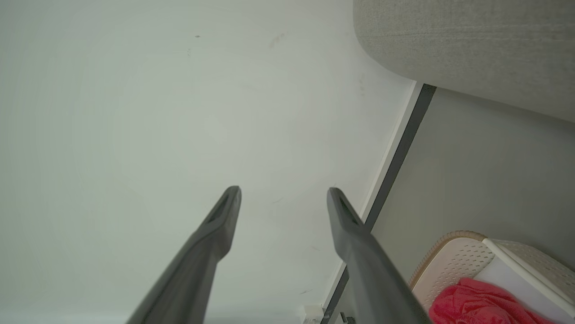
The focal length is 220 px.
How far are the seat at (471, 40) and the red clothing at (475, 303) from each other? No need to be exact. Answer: ~40 centimeters.
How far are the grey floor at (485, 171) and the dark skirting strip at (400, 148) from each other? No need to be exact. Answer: ~23 centimeters.
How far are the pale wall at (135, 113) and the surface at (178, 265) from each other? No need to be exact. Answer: ~57 centimeters.
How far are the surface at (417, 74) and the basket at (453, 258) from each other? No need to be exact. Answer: ~33 centimeters.
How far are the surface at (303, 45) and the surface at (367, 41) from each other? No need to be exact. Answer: ~19 centimeters.
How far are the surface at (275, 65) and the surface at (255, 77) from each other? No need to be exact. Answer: ~5 centimeters.
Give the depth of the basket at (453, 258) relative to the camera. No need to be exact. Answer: ~39 centimeters.
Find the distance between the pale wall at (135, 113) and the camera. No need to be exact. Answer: ~50 centimeters.
